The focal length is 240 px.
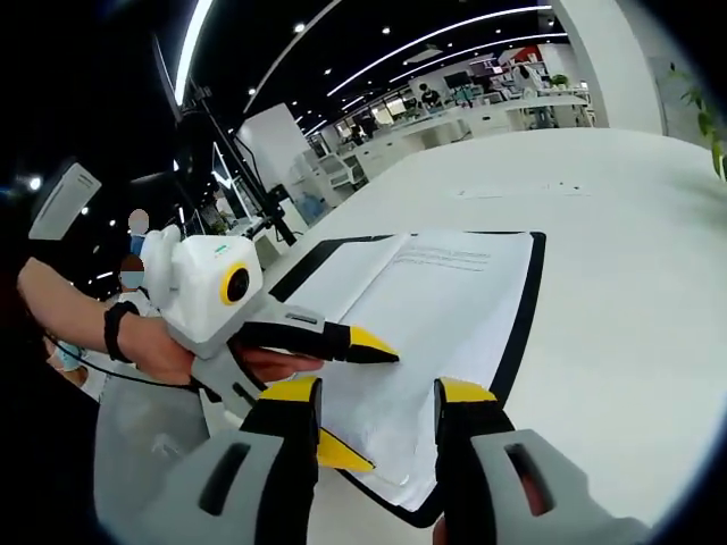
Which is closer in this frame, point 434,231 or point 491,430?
point 491,430

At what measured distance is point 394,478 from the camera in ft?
0.381

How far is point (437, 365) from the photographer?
0.587 feet

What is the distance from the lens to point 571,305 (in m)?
0.157

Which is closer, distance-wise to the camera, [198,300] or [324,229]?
[198,300]

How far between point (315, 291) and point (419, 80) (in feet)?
20.251

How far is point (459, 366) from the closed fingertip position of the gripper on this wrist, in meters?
0.077

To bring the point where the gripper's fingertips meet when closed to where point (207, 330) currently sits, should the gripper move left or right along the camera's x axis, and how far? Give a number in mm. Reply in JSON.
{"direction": "left", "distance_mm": 101}

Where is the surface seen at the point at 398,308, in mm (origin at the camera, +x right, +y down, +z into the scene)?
(27, 32, 255)

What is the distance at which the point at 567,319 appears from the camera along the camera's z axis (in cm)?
15.2

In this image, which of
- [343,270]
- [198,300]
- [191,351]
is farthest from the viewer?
[343,270]

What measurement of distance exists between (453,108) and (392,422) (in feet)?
19.119

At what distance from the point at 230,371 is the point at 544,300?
25.8 centimetres

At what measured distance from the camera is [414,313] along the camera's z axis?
0.238m

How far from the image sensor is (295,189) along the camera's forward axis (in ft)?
13.212

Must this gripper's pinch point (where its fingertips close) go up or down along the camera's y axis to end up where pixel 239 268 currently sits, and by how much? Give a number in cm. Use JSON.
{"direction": "up", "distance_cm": 6.8}

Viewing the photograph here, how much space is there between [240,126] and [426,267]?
197.92 inches

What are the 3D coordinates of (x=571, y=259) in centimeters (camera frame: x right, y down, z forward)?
(21.1, -2.0, 19.0)

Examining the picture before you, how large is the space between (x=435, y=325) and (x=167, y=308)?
0.216 meters

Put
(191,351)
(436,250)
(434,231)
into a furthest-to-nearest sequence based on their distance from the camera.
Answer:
(434,231) → (436,250) → (191,351)

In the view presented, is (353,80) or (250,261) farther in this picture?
(353,80)

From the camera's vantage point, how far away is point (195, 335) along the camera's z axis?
11.0 centimetres

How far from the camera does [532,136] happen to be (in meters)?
0.558

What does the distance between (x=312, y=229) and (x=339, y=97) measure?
18.655 ft

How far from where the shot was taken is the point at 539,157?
1.367ft

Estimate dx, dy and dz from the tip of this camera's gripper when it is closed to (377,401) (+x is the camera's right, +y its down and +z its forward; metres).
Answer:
(0.000, 0.037, 0.050)

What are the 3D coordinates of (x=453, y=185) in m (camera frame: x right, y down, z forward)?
(0.178, -0.204, 0.481)
